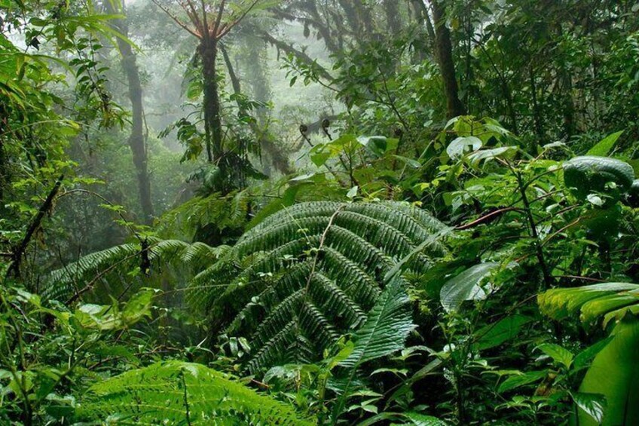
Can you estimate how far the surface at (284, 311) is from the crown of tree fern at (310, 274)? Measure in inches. 10.6 in
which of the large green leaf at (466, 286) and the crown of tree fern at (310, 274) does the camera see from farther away Farther: the crown of tree fern
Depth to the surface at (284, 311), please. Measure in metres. It's about 4.311 m away.
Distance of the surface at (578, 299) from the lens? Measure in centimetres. The surface at (578, 299) sits about 331.2 cm away.
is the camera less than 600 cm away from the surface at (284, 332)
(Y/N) Y.
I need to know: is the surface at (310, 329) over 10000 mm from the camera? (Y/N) N.
